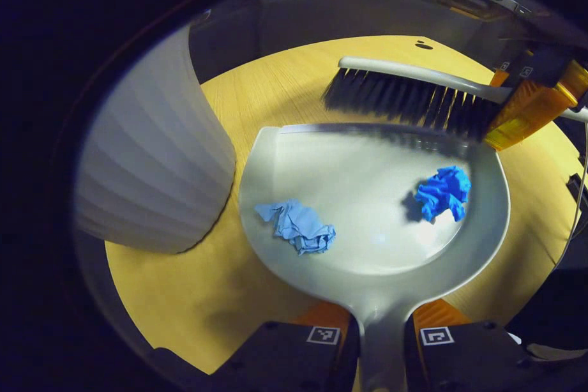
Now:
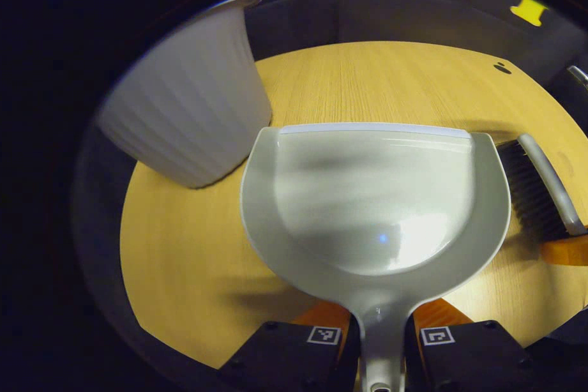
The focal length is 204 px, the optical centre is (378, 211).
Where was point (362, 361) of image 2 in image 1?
on the gripper
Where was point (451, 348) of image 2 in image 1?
on the gripper
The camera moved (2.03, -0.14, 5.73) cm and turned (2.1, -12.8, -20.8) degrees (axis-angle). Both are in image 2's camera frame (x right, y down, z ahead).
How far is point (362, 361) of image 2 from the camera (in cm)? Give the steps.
Match in image 1: it moves with the camera, so can't triangulate
Depth by eye ≈ 8.4 cm
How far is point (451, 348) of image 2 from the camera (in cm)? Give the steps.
Match in image 1: it moves with the camera, so can't triangulate
Depth by eye ≈ 6.0 cm
